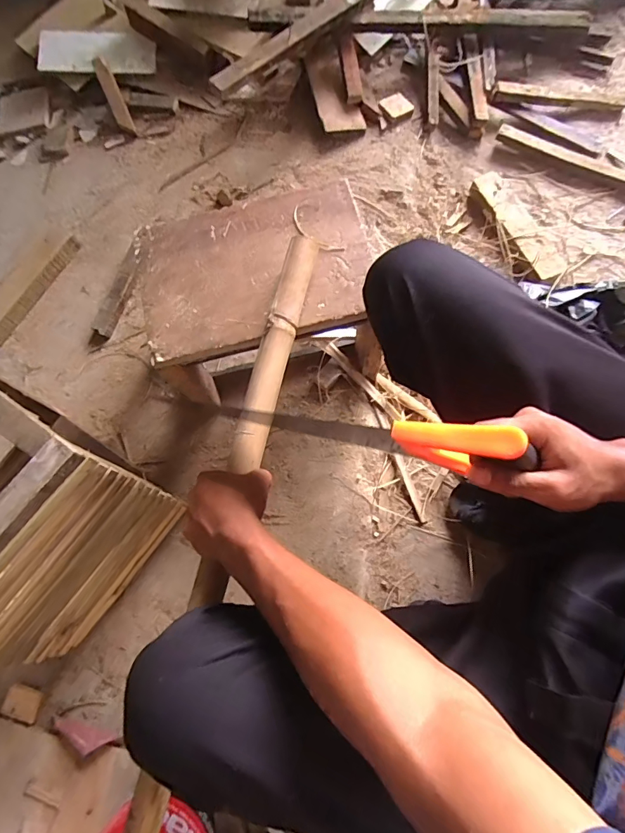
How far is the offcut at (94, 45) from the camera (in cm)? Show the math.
Endpoints: (37, 52), (156, 52)
True size ≈ 27.3 cm
Size in the image = 156 - 37 = 119 px
Focal length ≈ 440 px
Depth = focal length * true size / size in the image = 440 * 27.3 / 119 = 100.9 cm
